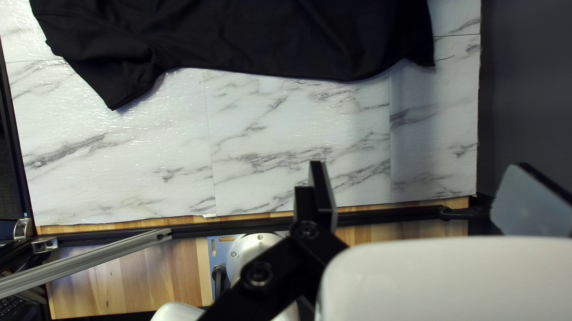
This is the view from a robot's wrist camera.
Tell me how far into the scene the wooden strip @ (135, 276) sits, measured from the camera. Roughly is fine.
around 569 millimeters
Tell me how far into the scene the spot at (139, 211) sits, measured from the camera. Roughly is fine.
around 547 millimeters
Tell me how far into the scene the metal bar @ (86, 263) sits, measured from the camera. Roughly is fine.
around 452 millimeters
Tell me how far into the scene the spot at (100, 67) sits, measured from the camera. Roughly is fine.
around 499 millimeters
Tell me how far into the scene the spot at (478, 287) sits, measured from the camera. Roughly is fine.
around 65 millimeters
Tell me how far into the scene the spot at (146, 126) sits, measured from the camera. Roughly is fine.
around 525 millimeters
